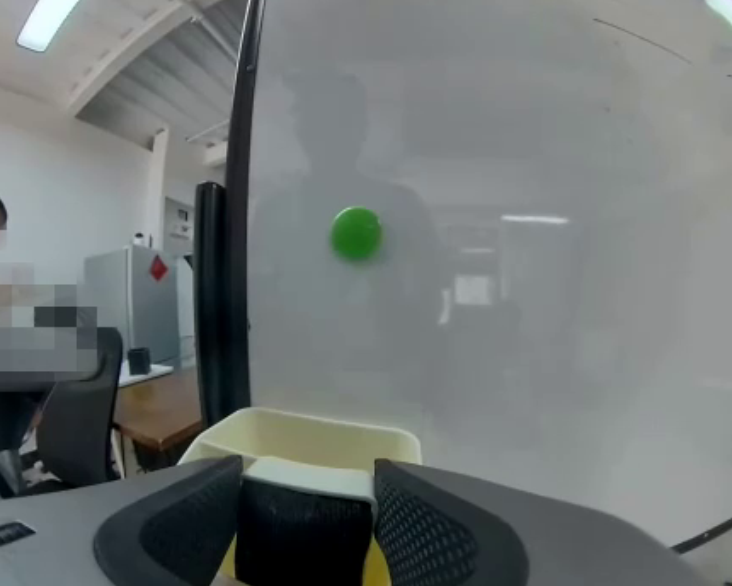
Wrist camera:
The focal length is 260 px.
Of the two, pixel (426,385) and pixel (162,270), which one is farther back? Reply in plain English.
As for pixel (426,385) and pixel (162,270), the farther away is pixel (162,270).
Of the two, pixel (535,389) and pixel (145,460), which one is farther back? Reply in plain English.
As for pixel (535,389) and pixel (145,460), the farther away is pixel (145,460).
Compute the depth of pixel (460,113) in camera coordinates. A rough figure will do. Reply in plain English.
The range from the camera to pixel (460,113) is 178 mm.
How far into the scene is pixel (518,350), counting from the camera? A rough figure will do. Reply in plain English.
From where the picture was taken, pixel (518,350) is about 164 mm away.
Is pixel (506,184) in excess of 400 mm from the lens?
No.
